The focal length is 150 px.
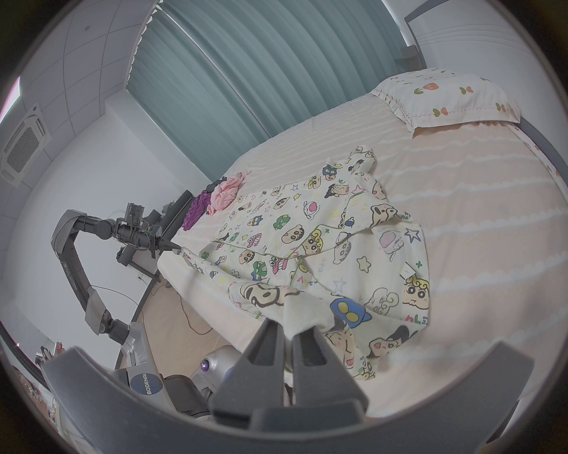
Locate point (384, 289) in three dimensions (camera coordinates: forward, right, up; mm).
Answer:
(146, 113, -70)

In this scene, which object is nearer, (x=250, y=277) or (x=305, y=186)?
(x=250, y=277)

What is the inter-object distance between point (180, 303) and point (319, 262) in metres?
1.65

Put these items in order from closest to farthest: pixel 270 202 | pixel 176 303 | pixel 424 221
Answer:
pixel 424 221 < pixel 270 202 < pixel 176 303

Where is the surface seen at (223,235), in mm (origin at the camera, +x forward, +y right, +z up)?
(526, -216, -30)

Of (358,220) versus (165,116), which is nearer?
(358,220)

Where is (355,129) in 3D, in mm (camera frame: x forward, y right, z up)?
(489, 273, 369)

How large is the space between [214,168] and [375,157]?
2.67 metres

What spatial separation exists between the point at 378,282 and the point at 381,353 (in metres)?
0.08

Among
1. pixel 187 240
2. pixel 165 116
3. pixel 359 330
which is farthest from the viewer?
pixel 165 116

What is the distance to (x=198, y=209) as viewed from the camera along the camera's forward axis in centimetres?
92.7

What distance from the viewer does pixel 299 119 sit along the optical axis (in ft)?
4.54

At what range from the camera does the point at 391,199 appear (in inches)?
9.15

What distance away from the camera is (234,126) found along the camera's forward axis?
5.421 feet

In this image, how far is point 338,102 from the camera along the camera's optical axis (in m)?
1.13

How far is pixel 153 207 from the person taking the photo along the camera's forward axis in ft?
6.93

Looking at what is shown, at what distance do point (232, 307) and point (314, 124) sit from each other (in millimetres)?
1074

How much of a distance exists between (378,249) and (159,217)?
2.90m

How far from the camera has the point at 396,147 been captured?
30.3 centimetres

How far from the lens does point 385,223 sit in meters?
0.20

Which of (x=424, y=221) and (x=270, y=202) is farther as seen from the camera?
(x=270, y=202)

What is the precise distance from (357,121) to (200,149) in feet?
8.09

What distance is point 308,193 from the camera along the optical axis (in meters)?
0.38
